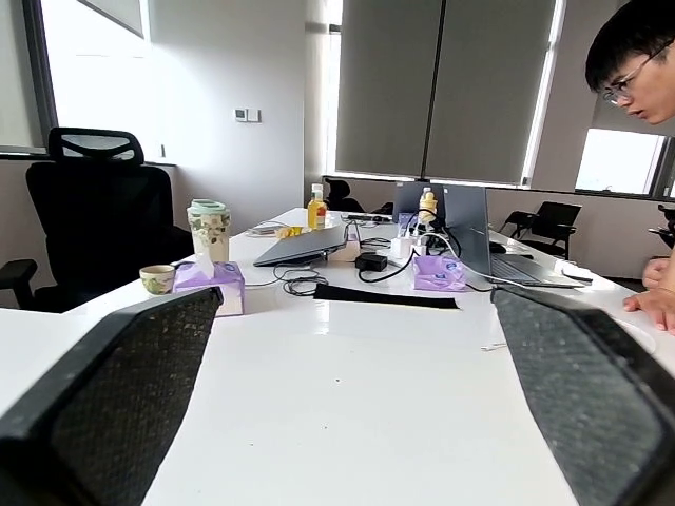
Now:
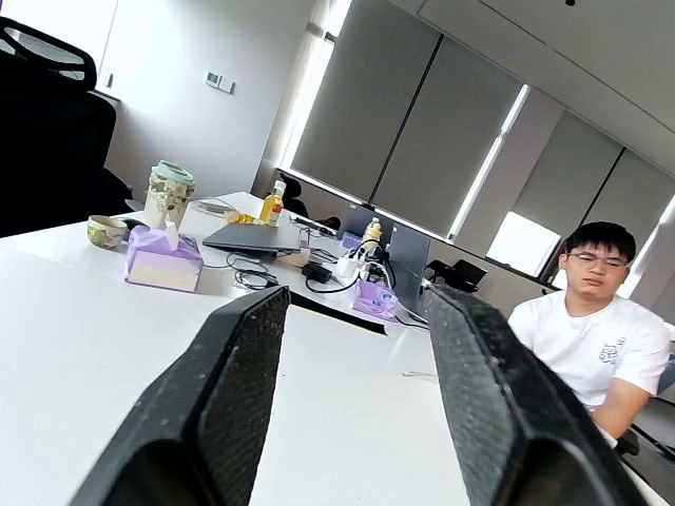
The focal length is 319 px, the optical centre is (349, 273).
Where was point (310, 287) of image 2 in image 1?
[364, 278]
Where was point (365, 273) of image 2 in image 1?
[422, 247]
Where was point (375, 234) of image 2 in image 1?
[430, 204]
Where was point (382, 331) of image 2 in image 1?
[453, 305]
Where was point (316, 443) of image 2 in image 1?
[377, 450]
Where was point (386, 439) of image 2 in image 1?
[468, 431]
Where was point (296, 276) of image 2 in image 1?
[350, 271]
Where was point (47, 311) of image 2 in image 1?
hidden
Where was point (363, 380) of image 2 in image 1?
[432, 365]
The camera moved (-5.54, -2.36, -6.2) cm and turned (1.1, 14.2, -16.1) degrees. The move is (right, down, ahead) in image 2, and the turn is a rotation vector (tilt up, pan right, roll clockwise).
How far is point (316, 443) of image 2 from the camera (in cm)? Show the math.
Same point in image 1: (377, 450)
Lens distortion: small
With the camera's turn undone = (377, 450) rotated by (-1.1, -14.2, 16.1) degrees = (245, 453)
Parallax in x = 245 − 316 = -71 px
Pixels from centre = 245 − 349 = -104 px
Depth = (focal length × move right − pixels from centre × move ahead) / parallax = (319 × (-5.54) − (-104) × (-6.2)) / (-71) = (-1767.26 − 644.8) / (-71) = -2412.06 / (-71) = 34.0 cm
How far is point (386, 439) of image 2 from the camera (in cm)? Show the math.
Same point in image 1: (468, 431)
Lens distortion: small
With the camera's turn undone = (468, 431) rotated by (-1.1, -14.2, 16.1) degrees = (339, 447)
Parallax in x = 339 − 386 = -47 px
Pixels from centre = 339 − 349 = -10 px
Depth = (focal length × move right − pixels from centre × move ahead) / parallax = (319 × (-5.54) − (-10) × (-6.2)) / (-47) = (-1767.26 − 62) / (-47) = -1829.26 / (-47) = 38.9 cm
